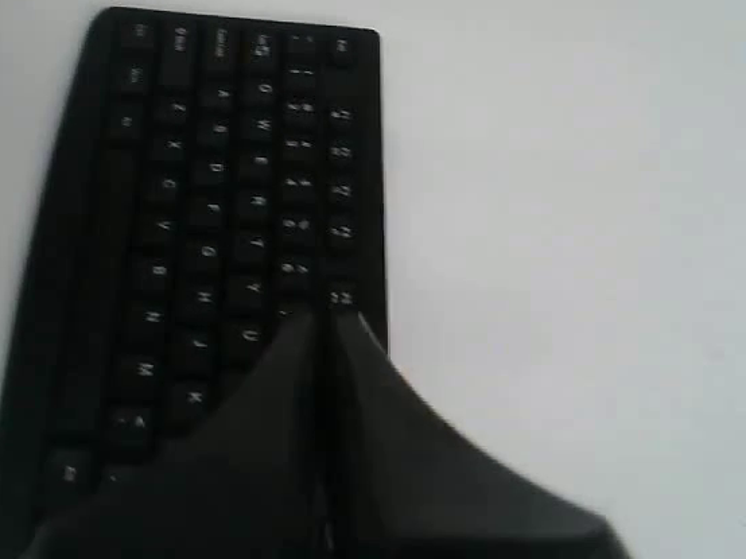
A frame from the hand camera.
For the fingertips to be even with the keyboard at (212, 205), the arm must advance 16.0 centimeters.
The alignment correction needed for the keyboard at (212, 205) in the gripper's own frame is 4.3 centimeters to the left and 2.2 centimeters down.
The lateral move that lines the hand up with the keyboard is 4.3 centimeters to the left.
